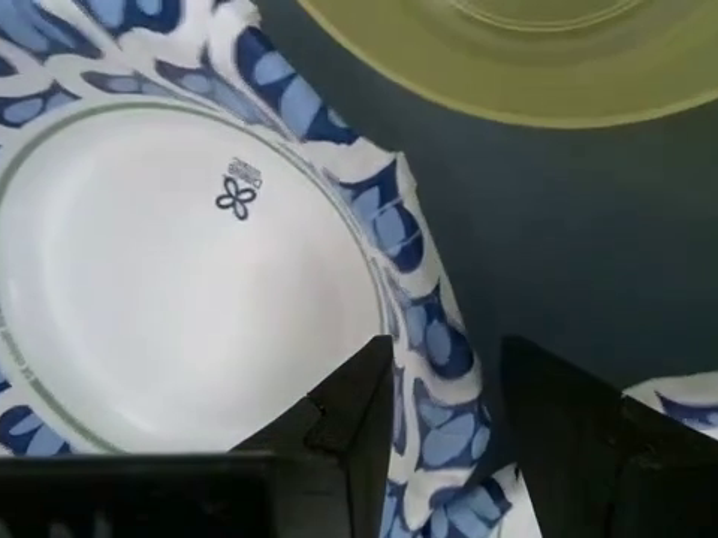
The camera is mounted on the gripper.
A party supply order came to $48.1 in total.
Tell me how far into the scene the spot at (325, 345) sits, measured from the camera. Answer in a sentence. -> The camera is separated from the spot at (325, 345) by 13.5 centimeters.
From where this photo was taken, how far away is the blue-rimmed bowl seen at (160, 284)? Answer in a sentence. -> The camera depth at the blue-rimmed bowl seen at (160, 284) is 14.5 centimeters.
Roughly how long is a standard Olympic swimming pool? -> 50 metres
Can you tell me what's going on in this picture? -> Black gripper fingers reach over a white paper dish with a blue petal-patterned rim, with a yellowish-green round dish nearby on a dark surface.
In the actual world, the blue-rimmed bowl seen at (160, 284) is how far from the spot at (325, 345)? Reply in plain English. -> Straight-line distance, the blue-rimmed bowl seen at (160, 284) to the spot at (325, 345): 5.2 centimeters.
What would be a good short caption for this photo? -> Gripper above a patterned paper dish
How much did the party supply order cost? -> $48.1
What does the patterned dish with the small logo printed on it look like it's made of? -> Paper
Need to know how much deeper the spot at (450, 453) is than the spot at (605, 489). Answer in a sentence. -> The range offset of the spot at (450, 453) beyond the spot at (605, 489) is 5.3 centimeters.
